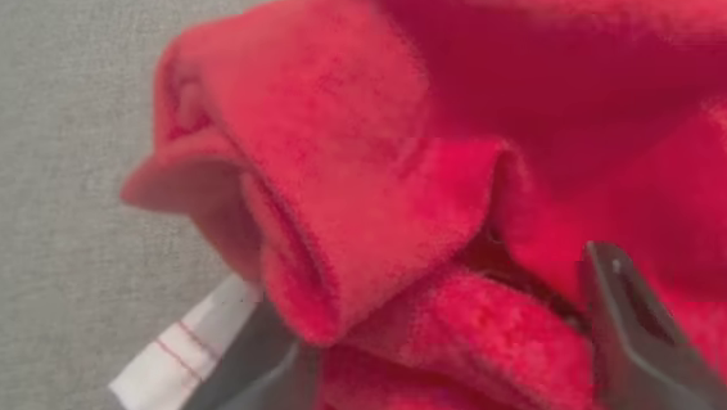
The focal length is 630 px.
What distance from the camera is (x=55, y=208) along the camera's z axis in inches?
6.99

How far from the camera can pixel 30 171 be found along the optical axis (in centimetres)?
18.7

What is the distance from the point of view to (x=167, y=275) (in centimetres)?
16.1

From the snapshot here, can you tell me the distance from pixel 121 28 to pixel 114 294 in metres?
0.104

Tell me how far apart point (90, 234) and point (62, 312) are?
2.1 cm

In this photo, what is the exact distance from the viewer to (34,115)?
0.660 feet

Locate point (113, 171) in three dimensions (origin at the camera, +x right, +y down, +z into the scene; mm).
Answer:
(-67, -9, 183)

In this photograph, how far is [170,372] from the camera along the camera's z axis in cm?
13.7

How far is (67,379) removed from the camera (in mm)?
149

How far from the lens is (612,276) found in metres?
0.091

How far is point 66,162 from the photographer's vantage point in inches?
7.37

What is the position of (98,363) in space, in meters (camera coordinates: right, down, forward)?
(-0.057, 0.034, 0.150)

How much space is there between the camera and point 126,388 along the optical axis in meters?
0.139

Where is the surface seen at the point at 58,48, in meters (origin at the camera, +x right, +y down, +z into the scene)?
(-0.099, -0.051, 0.220)
